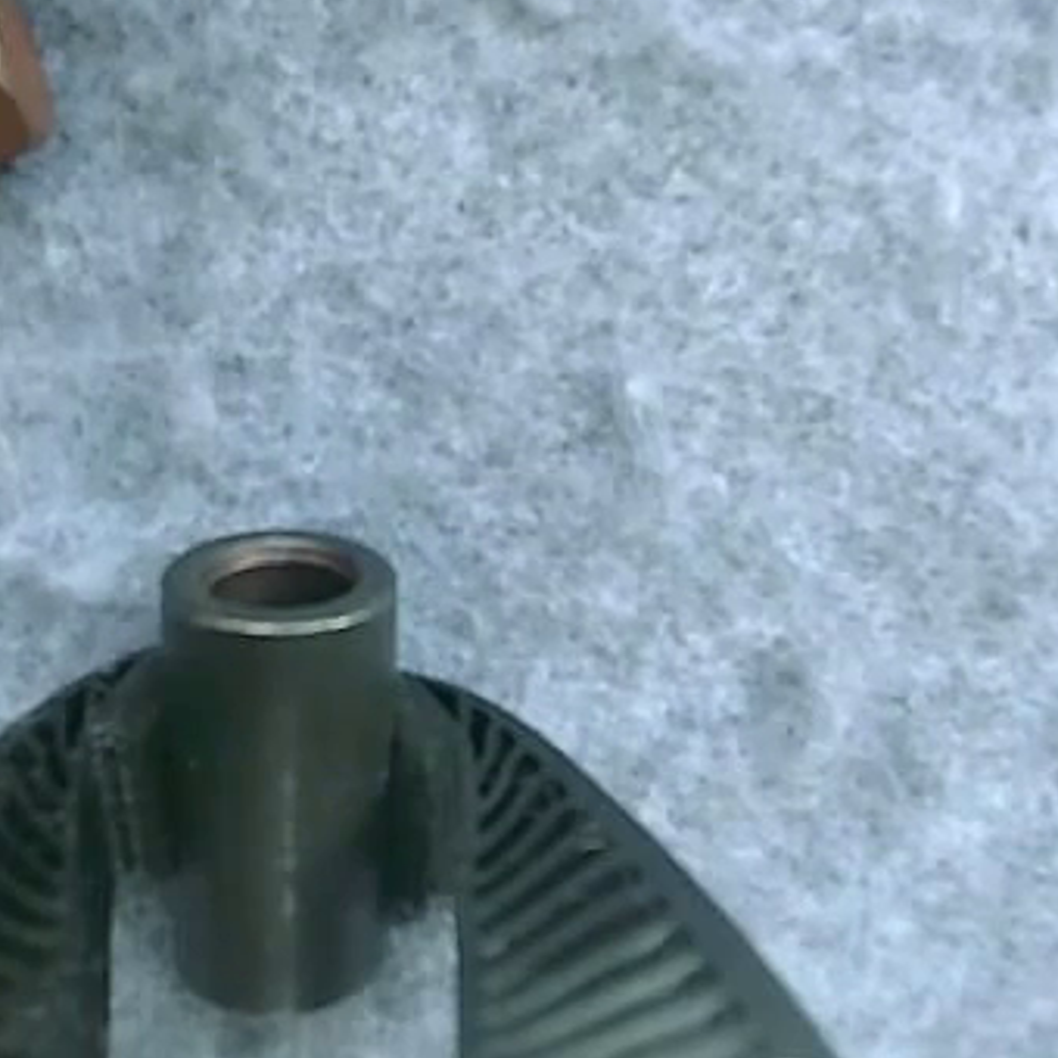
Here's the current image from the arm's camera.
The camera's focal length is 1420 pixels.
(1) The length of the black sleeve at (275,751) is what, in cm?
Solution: 3.7 centimetres.
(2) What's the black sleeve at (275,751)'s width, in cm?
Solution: 2.1 centimetres.
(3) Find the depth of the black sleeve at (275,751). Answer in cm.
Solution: 10.5 centimetres.
